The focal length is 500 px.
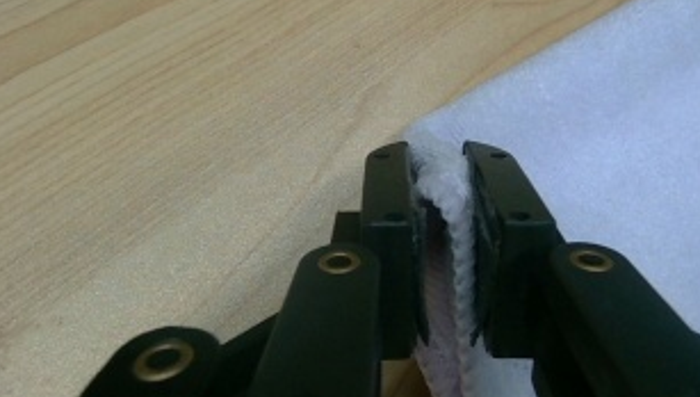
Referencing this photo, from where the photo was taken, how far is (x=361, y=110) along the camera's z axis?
0.124 m

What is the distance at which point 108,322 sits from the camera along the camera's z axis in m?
0.103

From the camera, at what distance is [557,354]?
2.70 inches

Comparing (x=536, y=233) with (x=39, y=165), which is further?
(x=39, y=165)

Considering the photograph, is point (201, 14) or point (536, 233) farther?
point (201, 14)

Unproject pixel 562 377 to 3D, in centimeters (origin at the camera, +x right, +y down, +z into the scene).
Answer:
(3.0, 2.6, 6.8)

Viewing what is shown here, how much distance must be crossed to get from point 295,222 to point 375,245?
1.47 inches

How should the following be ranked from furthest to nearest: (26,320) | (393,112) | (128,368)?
(393,112)
(26,320)
(128,368)

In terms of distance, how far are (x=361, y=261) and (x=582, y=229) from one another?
0.055 meters

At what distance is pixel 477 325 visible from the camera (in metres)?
0.085

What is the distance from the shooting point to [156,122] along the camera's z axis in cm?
12.1

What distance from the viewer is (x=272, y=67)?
0.422 ft

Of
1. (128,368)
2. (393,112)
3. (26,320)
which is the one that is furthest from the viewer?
(393,112)

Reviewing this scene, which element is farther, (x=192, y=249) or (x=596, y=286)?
(x=192, y=249)

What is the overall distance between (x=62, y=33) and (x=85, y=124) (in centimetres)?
2.8

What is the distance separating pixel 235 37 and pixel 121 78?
29mm

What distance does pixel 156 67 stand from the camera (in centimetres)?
12.8

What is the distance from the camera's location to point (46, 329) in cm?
10.3

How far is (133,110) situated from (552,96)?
101 millimetres

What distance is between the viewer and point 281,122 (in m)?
0.122

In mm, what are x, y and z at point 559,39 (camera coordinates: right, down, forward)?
(59, -45, 134)

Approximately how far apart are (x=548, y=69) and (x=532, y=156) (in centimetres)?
2.6

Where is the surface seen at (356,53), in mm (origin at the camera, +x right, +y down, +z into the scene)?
(2, -38, 131)
